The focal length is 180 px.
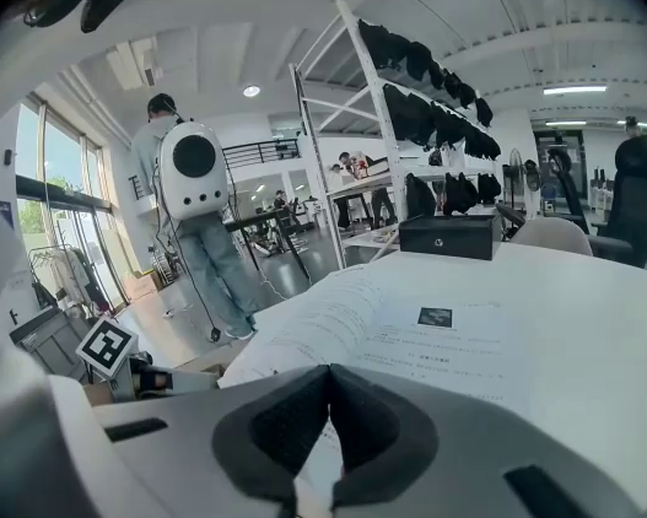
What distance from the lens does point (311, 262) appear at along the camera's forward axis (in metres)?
2.31

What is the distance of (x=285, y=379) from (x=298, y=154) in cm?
695.6

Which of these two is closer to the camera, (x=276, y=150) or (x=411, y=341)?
(x=411, y=341)

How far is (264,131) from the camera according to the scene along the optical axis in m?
5.39

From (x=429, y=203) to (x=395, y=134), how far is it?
32.7 centimetres

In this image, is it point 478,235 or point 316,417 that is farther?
point 478,235

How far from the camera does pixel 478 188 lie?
1160mm

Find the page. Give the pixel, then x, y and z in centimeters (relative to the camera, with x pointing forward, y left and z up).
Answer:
(429,320), at (20.7, -13.5, -7.7)

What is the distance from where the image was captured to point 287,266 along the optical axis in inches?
94.88

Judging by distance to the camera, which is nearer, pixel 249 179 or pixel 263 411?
pixel 263 411

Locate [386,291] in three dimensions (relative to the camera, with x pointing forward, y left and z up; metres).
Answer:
(0.312, -0.110, -0.056)

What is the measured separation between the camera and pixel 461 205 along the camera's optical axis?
0.94 m

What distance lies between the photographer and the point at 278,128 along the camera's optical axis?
18.047 ft

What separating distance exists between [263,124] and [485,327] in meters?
7.12

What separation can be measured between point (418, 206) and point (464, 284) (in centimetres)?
51.8

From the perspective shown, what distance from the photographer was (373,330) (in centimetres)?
22.2

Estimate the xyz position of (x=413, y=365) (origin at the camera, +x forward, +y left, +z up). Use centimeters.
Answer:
(15.5, -8.9, -10.5)

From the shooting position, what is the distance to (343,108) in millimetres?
807
